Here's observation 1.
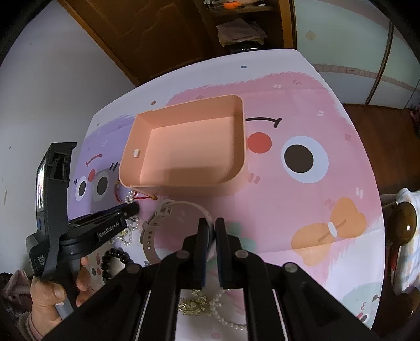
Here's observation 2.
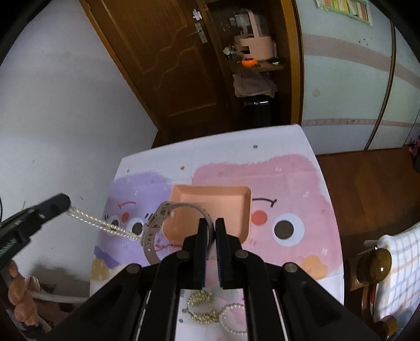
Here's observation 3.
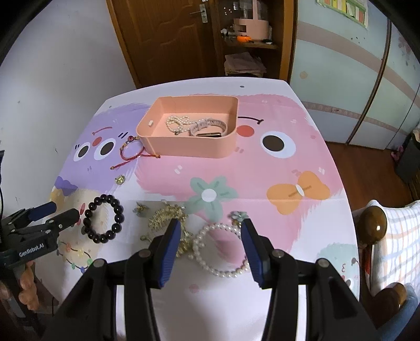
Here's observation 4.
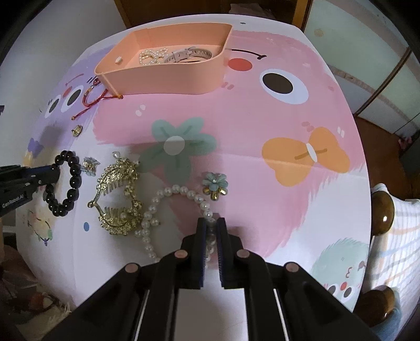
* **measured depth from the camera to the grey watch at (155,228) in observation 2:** 0.139 m
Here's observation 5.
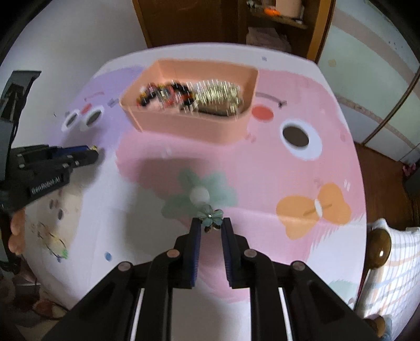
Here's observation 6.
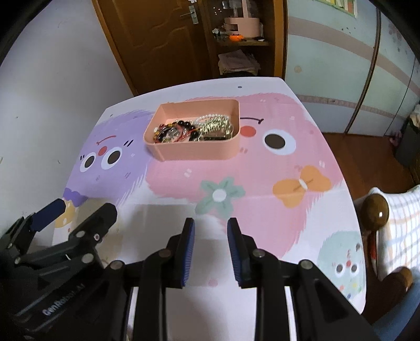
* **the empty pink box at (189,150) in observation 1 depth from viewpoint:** 0.236 m
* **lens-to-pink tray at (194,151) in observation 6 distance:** 0.265 m
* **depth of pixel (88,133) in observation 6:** 0.877 m
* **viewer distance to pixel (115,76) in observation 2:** 1.011 m
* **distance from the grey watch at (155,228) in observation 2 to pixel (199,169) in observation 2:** 0.304 m
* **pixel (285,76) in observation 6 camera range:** 0.723 m
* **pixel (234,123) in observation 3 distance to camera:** 0.291 m
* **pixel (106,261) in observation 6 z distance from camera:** 0.210 m
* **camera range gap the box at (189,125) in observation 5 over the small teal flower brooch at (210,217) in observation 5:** 0.053 m
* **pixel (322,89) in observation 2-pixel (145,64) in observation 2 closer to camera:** pixel (322,89) in observation 2
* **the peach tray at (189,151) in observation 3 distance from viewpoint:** 0.257 m
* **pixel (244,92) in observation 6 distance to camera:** 0.387 m
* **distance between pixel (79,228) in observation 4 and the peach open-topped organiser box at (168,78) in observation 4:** 0.198 m
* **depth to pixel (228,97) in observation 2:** 1.381 m
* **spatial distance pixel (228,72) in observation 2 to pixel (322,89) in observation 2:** 0.821 m
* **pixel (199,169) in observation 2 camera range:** 0.433 m
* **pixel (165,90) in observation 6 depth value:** 0.458 m
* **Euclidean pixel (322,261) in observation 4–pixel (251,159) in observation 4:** 0.124 m
